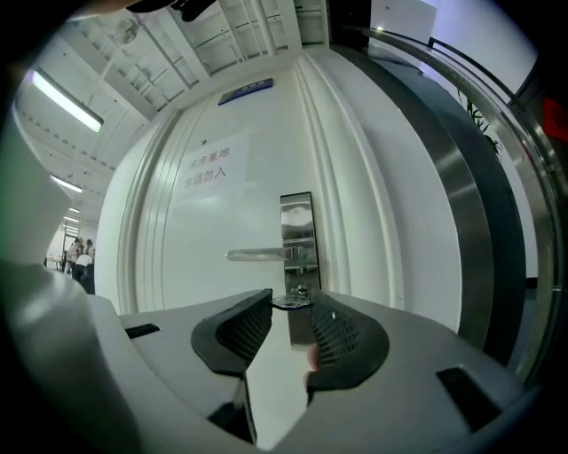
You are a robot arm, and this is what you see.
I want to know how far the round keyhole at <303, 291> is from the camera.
23.0 cm
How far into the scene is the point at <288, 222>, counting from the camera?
27.2 cm
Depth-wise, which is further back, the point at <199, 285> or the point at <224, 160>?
the point at <224, 160>
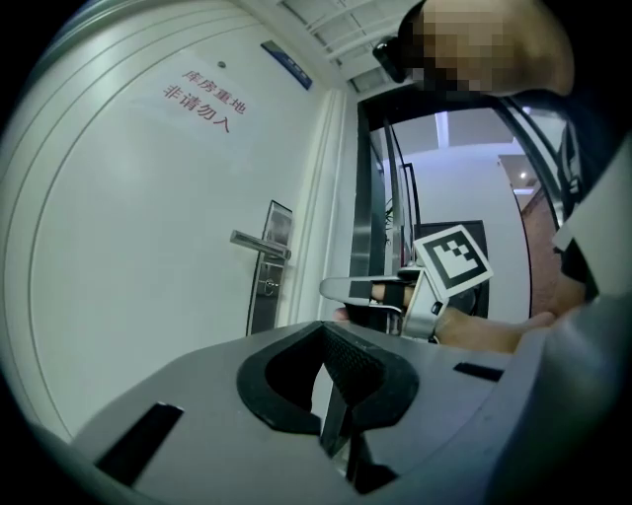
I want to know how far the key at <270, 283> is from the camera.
32.6 cm
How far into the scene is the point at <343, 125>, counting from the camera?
57.9 cm
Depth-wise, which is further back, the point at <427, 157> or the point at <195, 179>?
the point at <427, 157>
